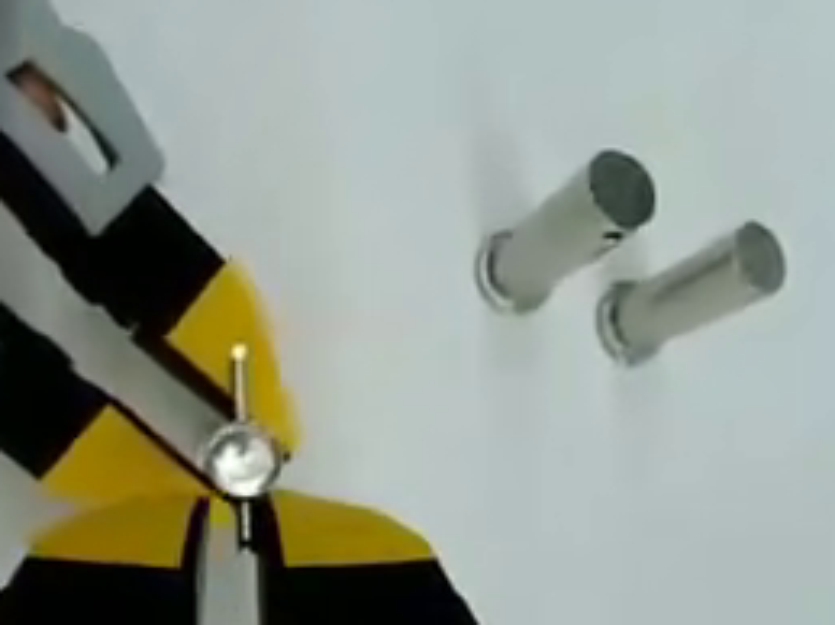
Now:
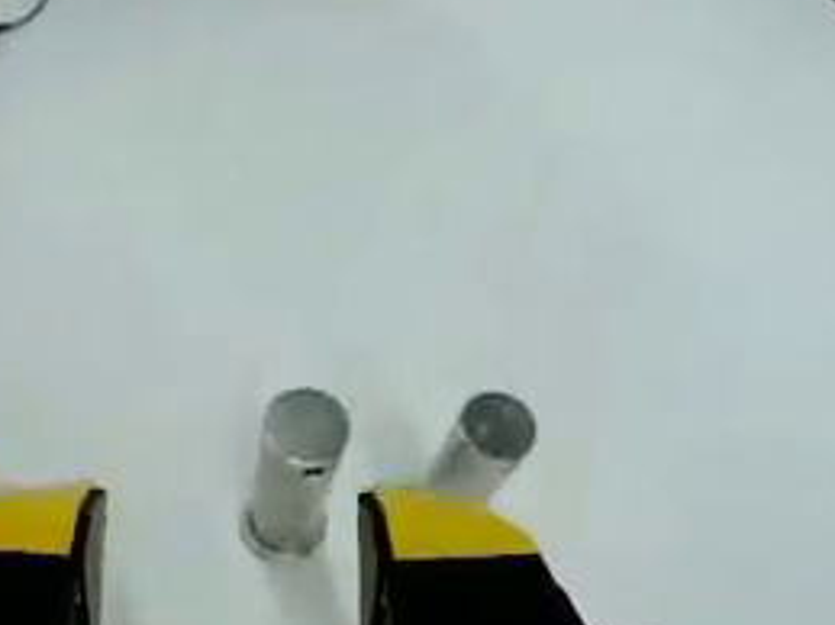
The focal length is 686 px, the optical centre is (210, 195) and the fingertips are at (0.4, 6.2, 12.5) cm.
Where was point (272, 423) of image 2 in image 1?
[592, 176]
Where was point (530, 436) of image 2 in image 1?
[780, 278]
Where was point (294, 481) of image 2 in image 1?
[574, 240]
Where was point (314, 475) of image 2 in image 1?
[612, 238]
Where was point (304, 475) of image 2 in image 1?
[604, 236]
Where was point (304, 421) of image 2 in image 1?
[620, 183]
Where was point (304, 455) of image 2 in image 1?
[613, 217]
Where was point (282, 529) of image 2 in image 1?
[518, 282]
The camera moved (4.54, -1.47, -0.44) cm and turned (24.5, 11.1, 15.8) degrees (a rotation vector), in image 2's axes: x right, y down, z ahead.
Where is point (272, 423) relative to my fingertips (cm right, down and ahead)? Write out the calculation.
Same point in image 1: (592, 176)
Lens distortion: too large to triangulate
Depth ≈ 14.3 cm
Right of the camera ≈ 1.4 cm
Down from the camera ≈ 5.0 cm
From the fingertips = (right, down, depth) − fingertips = (1.4, 5.0, 14.3) − (0.4, 6.2, 12.5) = (1.0, -1.2, 1.8) cm
Between the fingers? no
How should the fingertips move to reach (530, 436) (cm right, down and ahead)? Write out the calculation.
Same point in image 1: (780, 278)
Lens distortion: too large to triangulate
Depth ≈ 13.6 cm
Right of the camera ≈ 7.2 cm
Down from the camera ≈ 5.5 cm
From the fingertips = (right, down, depth) − fingertips = (7.2, 5.5, 13.6) − (0.4, 6.2, 12.5) = (6.8, -0.7, 1.1) cm
Between the fingers? no
